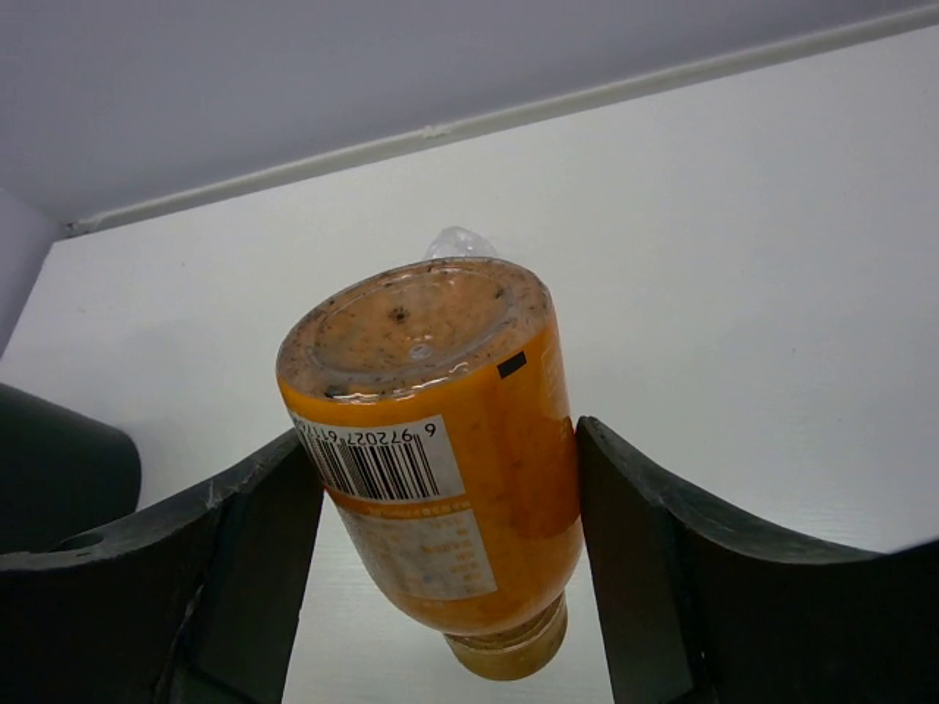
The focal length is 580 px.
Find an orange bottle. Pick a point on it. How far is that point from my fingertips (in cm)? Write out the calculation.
Where the fingertips would meet: pixel (451, 431), depth: about 14.9 cm
Orange bottle: pixel (421, 377), depth: about 10.2 cm
Forward = object depth - fingertip depth = 10.2 - 14.9 = -4.7 cm
Right of the fingertips: about -0.4 cm
Down from the fingertips: about -1.5 cm
Total distance = sqrt(forward^2 + right^2 + down^2) = sqrt((-4.7)^2 + (-0.4)^2 + (-1.5)^2) = 4.9 cm
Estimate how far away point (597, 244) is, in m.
0.500
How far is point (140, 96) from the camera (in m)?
0.652
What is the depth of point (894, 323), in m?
0.386
